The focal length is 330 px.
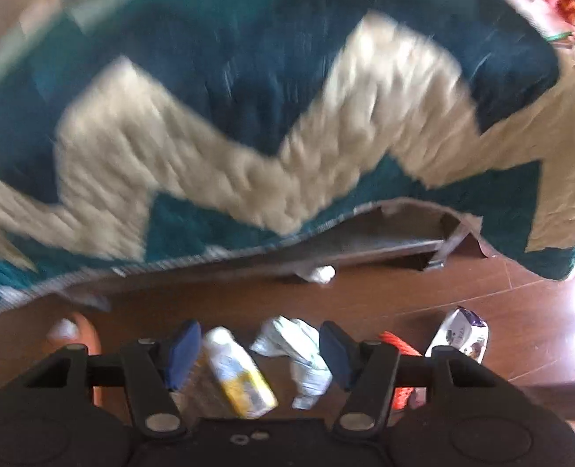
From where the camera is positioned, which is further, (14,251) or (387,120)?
(14,251)

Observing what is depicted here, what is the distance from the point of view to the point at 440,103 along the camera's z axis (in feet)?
0.53

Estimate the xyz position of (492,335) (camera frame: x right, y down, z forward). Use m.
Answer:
(0.323, 0.152, 0.424)

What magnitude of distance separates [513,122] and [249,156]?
17.9 centimetres

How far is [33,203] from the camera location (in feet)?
0.58

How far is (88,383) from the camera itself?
0.07 m

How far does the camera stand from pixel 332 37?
15.2cm

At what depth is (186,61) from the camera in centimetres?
15.6

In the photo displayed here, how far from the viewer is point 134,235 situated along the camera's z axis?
238mm

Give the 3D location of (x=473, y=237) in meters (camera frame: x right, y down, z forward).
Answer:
(0.314, 0.003, 0.492)

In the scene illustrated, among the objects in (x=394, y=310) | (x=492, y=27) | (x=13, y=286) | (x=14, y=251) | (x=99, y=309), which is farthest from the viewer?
(x=99, y=309)

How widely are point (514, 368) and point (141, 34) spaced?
24.16 inches

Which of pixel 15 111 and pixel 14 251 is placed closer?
pixel 15 111

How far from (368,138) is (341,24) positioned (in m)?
0.07

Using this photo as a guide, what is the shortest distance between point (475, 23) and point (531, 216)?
180 millimetres

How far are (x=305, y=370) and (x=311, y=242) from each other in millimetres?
172

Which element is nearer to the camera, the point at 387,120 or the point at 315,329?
the point at 387,120

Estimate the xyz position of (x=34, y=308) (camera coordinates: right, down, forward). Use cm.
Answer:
(-53.1, 15.3, 53.2)

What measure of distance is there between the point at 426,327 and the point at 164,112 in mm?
447

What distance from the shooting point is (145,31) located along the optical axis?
0.18 meters

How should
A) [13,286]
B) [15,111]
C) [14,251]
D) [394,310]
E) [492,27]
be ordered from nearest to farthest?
1. [492,27]
2. [15,111]
3. [14,251]
4. [13,286]
5. [394,310]

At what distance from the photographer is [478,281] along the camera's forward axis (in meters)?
0.46

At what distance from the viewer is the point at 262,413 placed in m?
0.38
